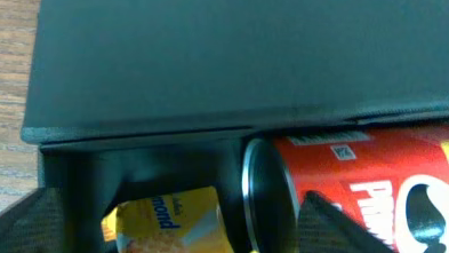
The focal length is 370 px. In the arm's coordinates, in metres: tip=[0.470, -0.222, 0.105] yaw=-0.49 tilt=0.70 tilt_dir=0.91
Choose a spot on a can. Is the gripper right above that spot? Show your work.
Can: pixel (419, 181)
Going straight down, the gripper lands at: (144, 185)
Offset right in the picture ≈ 0.106 m
Offset up in the picture ≈ 0.005 m
Picture right, in the arm's axes = (cos(yaw), sin(yaw)) = (cos(-0.49), sin(-0.49)) = (0.882, -0.471)
Picture up, in the arm's axes = (-sin(yaw), cos(yaw)) = (0.471, 0.882)
Move = offset right × picture right + offset up × picture up = 0.106 × (0.882, -0.471) + 0.005 × (0.471, 0.882) = (0.096, -0.046) m
Target = tip + move = (0.470, -0.222) + (0.096, -0.046) = (0.566, -0.268) m
Distance to move = √(0.096² + (-0.046)²) = 0.106 m
Lined up (within 0.02 m)? 0.106 ≥ 0.02, so no
